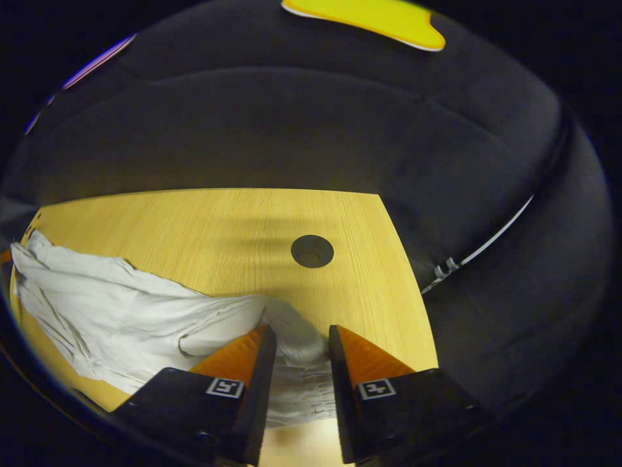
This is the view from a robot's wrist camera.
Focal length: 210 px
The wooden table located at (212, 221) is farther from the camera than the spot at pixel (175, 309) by 0.117 meters.
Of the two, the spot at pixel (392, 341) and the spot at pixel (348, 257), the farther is the spot at pixel (348, 257).
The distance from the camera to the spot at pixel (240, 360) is 0.091 meters.
